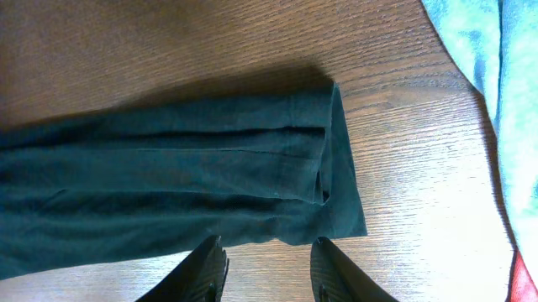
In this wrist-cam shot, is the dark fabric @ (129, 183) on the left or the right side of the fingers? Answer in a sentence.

The answer is left.

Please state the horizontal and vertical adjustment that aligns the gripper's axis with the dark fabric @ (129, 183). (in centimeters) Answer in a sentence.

It's 10.9 cm left and 4.2 cm down.

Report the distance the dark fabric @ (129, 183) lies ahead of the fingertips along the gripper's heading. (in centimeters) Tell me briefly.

11.2 cm.

